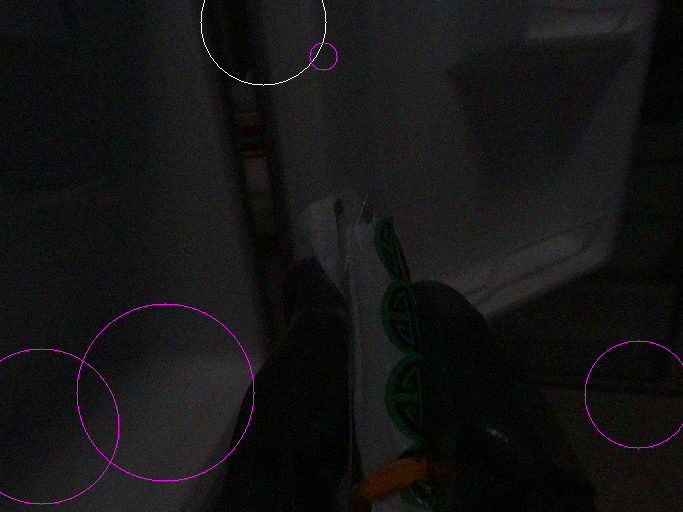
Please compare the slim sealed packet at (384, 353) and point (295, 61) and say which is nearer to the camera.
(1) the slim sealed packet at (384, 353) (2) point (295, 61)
(1) the slim sealed packet at (384, 353)
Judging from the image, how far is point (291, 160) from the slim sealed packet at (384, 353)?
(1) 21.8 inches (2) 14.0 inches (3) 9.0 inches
(3) 9.0 inches
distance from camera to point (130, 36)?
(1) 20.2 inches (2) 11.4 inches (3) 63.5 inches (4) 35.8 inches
(2) 11.4 inches
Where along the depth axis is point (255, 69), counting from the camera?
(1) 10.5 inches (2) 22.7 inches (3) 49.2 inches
(1) 10.5 inches
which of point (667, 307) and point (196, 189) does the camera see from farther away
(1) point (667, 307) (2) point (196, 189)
(1) point (667, 307)
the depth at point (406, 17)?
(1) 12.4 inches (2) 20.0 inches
(1) 12.4 inches
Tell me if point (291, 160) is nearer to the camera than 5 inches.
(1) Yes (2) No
(2) No
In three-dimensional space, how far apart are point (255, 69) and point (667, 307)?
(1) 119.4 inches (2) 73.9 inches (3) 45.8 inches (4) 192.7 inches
(3) 45.8 inches
